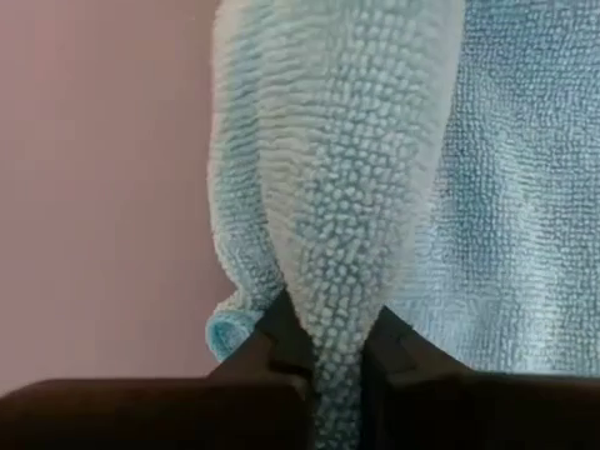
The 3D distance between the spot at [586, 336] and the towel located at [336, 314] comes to 0.090 m.
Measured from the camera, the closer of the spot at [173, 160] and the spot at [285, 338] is the spot at [285, 338].
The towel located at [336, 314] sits 0.082 m from the camera.
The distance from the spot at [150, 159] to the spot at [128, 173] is 0.010 m.
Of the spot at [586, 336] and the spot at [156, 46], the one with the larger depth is the spot at [156, 46].
